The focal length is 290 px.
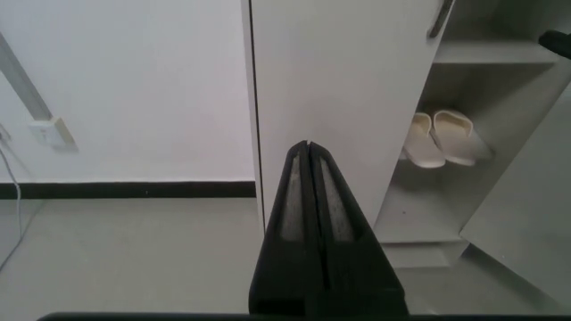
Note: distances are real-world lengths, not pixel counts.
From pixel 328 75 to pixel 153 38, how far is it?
0.418 metres

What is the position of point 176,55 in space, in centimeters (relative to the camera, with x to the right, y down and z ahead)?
(-22.8, -22.9, 62.3)

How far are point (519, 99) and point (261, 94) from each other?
46.3 centimetres

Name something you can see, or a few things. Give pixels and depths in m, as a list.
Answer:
- floor (134,259): 0.769 m

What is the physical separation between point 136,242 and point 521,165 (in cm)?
89.3

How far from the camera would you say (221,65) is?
64.0 centimetres

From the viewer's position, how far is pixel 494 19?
22.64 inches

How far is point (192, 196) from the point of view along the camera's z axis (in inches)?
35.56

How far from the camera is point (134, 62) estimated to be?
2.076ft

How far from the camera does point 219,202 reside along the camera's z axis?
901mm

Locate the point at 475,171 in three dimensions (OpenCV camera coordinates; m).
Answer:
(0.414, 0.017, 0.632)

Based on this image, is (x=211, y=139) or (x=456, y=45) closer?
(x=456, y=45)

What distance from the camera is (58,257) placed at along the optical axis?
77.6cm

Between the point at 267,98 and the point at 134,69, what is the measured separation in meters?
0.413

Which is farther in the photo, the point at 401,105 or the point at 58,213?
the point at 58,213

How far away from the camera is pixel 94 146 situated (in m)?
0.783

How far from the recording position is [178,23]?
581 millimetres

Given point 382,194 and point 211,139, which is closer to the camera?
point 382,194
